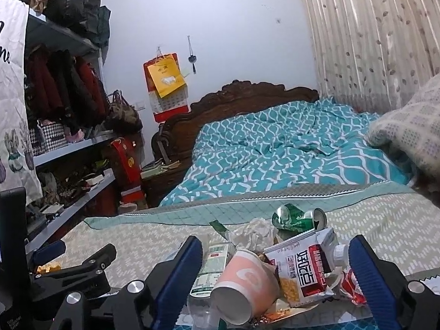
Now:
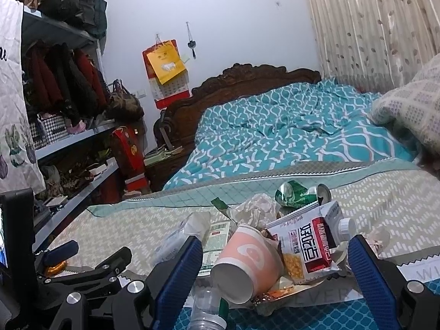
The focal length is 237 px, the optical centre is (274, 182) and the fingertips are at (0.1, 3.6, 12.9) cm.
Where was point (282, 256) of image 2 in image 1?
[279, 280]
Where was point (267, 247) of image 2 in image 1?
[265, 271]
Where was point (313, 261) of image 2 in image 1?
[309, 285]
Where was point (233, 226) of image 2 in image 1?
[231, 248]
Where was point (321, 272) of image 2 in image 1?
[316, 296]
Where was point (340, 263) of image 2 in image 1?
[335, 288]
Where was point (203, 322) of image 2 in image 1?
out of view
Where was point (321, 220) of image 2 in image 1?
[317, 247]
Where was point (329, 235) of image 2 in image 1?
[324, 260]
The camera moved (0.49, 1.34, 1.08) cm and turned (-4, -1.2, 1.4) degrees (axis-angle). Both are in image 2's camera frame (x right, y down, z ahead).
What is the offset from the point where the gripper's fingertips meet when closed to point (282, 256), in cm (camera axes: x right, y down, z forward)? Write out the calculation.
Same point in image 1: (279, 280)
Lens distortion: small
With the camera's turn undone = (279, 280) rotated by (4, 1.2, -1.4) degrees = (286, 261)
Parallax in y = 261 - 256 = 5 px, too small to triangulate
Estimated depth ≈ 26.5 cm
Right of the camera ≈ 0.9 cm
Down from the camera ≈ 8.6 cm
From the fingertips = (right, down, depth) - fingertips = (0.9, 8.6, 26.5) - (0.1, 3.6, 12.9) = (0.8, 5.0, 13.6) cm
Between the fingers? no
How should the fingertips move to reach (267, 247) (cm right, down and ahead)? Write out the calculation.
Same point in image 1: (265, 271)
Lens distortion: small
With the camera's turn undone = (265, 271) rotated by (4, 1.2, -1.4) degrees = (272, 253)
Parallax in y = 253 - 247 = 6 px, too small to triangulate
Estimated depth ≈ 27.3 cm
Right of the camera ≈ -0.8 cm
Down from the camera ≈ 7.8 cm
From the fingertips = (right, down, depth) - fingertips = (-0.8, 7.8, 27.3) - (0.1, 3.6, 12.9) = (-0.9, 4.2, 14.4) cm
Between the fingers? no
